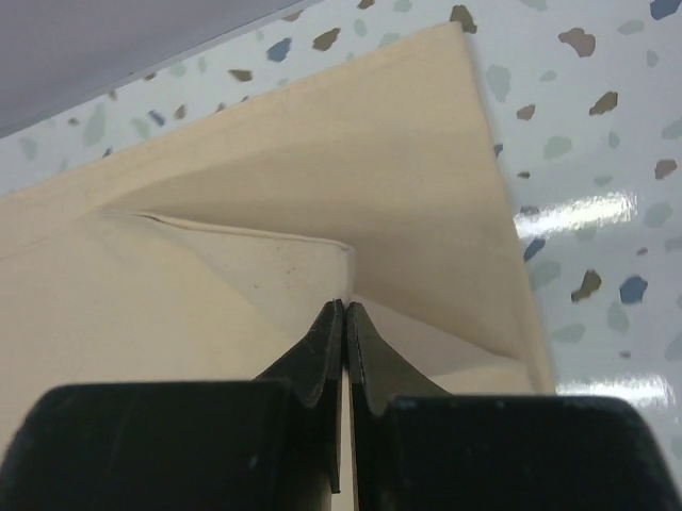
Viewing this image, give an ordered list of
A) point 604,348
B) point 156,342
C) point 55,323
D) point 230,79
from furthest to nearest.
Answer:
point 55,323
point 156,342
point 230,79
point 604,348

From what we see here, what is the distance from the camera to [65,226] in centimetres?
33.0

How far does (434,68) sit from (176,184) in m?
0.190

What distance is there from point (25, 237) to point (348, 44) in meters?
0.303

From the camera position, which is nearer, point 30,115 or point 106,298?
point 106,298

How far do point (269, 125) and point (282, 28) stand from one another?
0.063 metres

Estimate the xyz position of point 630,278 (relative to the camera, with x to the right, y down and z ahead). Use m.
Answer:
(0.150, 0.009, 0.221)

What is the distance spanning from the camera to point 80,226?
1.070 ft

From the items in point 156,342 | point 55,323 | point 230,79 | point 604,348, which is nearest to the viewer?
point 604,348

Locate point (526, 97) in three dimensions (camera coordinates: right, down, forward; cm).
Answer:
(9.9, -9.2, 23.1)

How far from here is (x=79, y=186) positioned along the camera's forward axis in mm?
325

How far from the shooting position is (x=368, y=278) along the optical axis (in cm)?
25.8

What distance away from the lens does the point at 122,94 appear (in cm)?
31.0

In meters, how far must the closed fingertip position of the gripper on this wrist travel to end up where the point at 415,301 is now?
0.109

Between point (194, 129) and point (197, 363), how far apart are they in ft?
0.542

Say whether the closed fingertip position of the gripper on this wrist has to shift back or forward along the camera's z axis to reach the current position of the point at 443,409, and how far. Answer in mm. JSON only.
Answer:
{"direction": "back", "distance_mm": 117}

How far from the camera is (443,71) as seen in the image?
244 millimetres

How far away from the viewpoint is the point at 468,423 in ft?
0.105

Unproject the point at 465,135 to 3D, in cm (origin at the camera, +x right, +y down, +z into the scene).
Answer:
(6.7, -7.3, 24.2)

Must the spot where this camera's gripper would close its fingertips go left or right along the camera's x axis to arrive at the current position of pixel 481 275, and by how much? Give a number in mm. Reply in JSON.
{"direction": "right", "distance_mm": 77}

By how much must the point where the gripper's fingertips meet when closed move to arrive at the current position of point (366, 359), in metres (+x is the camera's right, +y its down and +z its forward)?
(0.005, 0.003, -0.058)

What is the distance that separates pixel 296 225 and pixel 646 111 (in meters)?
0.204

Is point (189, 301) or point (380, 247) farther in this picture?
point (189, 301)

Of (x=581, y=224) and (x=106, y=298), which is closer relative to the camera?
(x=581, y=224)

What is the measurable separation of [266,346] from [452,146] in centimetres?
17.4

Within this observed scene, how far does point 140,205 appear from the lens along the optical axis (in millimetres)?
311

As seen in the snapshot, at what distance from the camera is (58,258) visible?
33.1 cm
